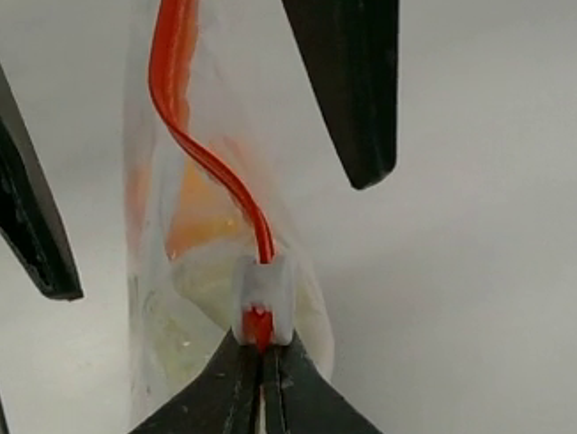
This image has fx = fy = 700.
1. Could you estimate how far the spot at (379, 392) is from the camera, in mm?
about 397 millimetres
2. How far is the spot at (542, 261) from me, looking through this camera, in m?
about 0.451 metres
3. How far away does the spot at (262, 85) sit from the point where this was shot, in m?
about 0.535 metres
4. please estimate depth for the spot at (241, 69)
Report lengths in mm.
about 544 millimetres
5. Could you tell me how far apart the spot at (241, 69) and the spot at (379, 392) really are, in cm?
about 27.5 centimetres
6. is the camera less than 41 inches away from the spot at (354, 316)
yes
